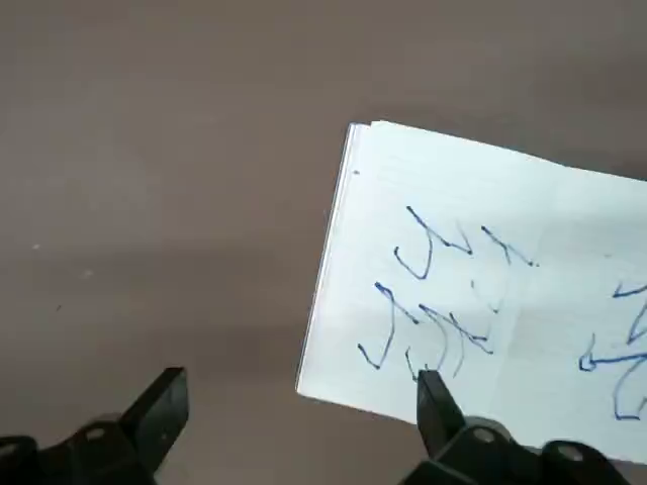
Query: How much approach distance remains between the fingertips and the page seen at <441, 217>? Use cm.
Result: 13.5
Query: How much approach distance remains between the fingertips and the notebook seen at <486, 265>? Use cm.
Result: 13.3
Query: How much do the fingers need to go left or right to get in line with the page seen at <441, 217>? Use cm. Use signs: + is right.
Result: +8.9
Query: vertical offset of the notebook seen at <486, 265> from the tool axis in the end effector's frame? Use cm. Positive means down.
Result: -2.2
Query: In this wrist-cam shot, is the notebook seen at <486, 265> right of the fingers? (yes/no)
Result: yes
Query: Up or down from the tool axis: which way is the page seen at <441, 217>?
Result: up
